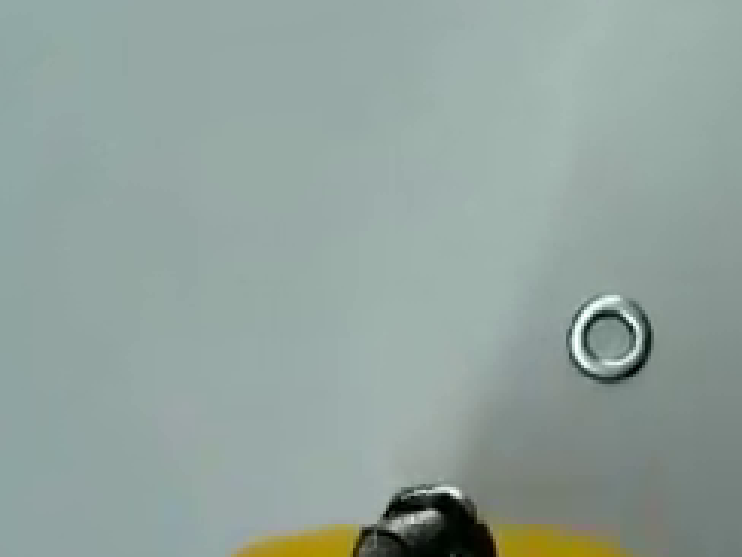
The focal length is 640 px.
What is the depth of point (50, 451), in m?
0.164
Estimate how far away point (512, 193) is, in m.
0.159
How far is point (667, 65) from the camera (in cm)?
16.1
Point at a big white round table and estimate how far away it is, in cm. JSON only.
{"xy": [317, 50], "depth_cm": 18.5}
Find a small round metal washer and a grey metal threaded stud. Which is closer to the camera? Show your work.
Small round metal washer: pixel (609, 339), depth ≈ 14.3 cm
Grey metal threaded stud: pixel (424, 552), depth ≈ 12.0 cm
Comparison: 12.0 < 14.3
Closer to the camera: grey metal threaded stud
